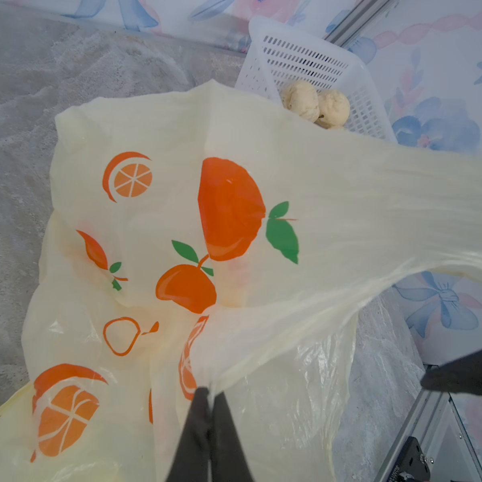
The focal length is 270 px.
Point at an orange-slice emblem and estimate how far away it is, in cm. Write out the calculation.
Pixel: (133, 178)
Edge pixels: (102, 181), (150, 169)
Apparent span = √((150 - 102)² + (181 - 169)²) = 49 px
True span ≈ 3.3 cm
Distance from the camera = focal length × true span / apparent span = 270 × 3.3 / 49 = 18.2 cm
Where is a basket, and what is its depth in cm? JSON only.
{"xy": [288, 56], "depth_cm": 44.0}
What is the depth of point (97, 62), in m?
0.34
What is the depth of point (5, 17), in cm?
29.3
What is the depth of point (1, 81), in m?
0.27
